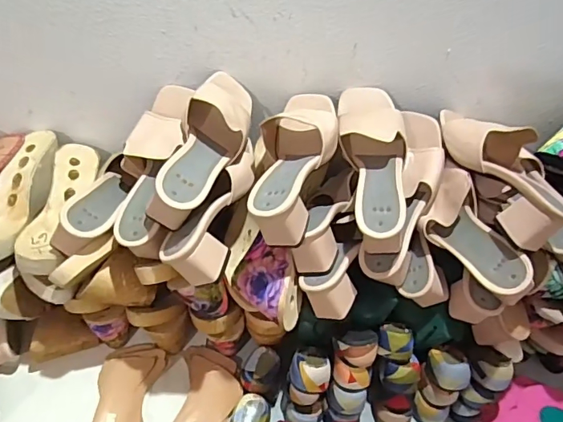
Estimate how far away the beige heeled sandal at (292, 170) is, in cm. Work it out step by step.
Edge pixels: (306, 94), (279, 246)
Real size: about 19.6 cm
Size in pixels = sqrt((306 - 279)^2 + (246 - 94)^2) = 154 px
Focal length: about 480 px
Distance = focal length * real size / size in pixels = 480 * 19.6 / 154 = 61.1 cm
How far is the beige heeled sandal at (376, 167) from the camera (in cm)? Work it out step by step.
Edge pixels: (368, 87), (380, 253)
Real size: about 21.7 cm
Size in pixels = sqrt((380 - 368)^2 + (253 - 87)^2) = 166 px
Distance = focal length * real size / size in pixels = 480 * 21.7 / 166 = 62.7 cm
